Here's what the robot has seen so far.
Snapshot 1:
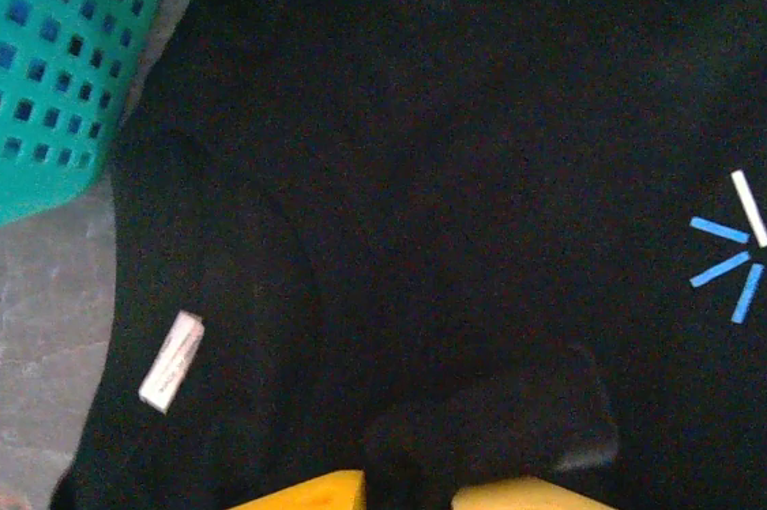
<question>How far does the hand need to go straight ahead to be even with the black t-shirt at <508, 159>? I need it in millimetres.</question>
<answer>113 millimeters</answer>
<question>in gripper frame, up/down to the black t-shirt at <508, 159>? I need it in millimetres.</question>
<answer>31 millimeters up</answer>
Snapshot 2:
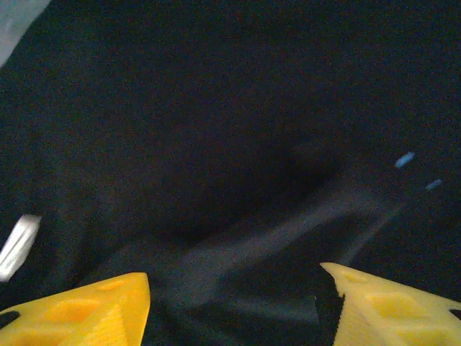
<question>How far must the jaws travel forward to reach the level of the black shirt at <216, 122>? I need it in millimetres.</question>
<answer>82 millimeters</answer>
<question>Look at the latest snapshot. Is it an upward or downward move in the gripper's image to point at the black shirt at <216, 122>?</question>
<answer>Up</answer>
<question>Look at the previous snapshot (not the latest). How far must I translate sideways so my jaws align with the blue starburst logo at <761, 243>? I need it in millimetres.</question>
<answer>119 millimeters to the right</answer>
